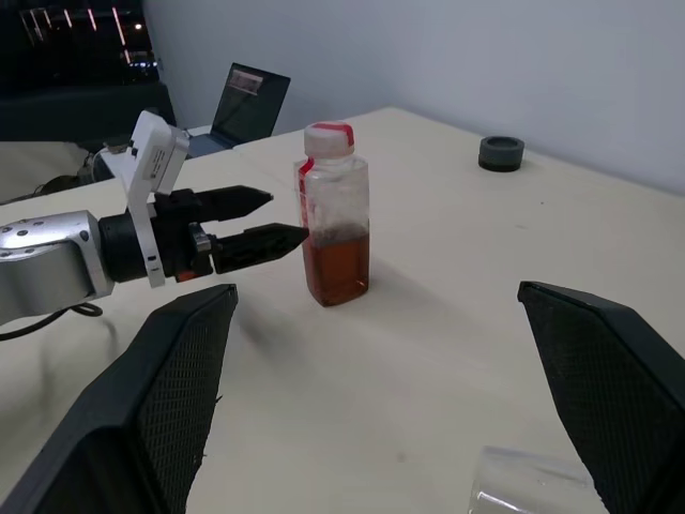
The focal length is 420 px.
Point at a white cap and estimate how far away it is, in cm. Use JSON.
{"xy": [329, 139], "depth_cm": 30.5}
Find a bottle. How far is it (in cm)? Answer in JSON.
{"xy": [332, 179], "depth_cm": 31.4}
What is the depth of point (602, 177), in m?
0.565
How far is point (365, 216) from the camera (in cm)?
34.8
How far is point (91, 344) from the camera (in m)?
0.359
